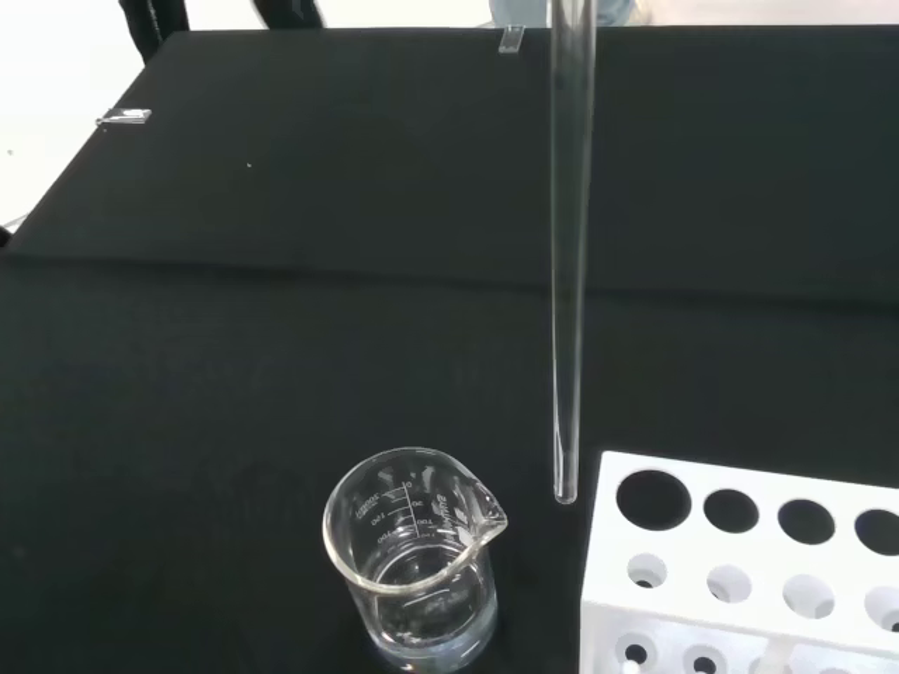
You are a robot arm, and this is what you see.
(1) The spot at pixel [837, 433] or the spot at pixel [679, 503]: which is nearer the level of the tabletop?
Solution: the spot at pixel [837, 433]
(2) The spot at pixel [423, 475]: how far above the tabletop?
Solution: approx. 8.0 cm
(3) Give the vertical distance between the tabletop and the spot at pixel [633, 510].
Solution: approx. 8.2 cm
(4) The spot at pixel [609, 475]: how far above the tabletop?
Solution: approx. 8.7 cm
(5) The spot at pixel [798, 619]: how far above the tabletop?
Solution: approx. 8.9 cm
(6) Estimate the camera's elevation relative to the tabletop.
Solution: approx. 40.3 cm
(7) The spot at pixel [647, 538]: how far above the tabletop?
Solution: approx. 8.9 cm
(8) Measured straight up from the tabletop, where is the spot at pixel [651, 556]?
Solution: approx. 8.7 cm
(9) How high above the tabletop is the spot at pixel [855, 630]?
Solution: approx. 8.9 cm
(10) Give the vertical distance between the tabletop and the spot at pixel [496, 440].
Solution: approx. 0.0 cm
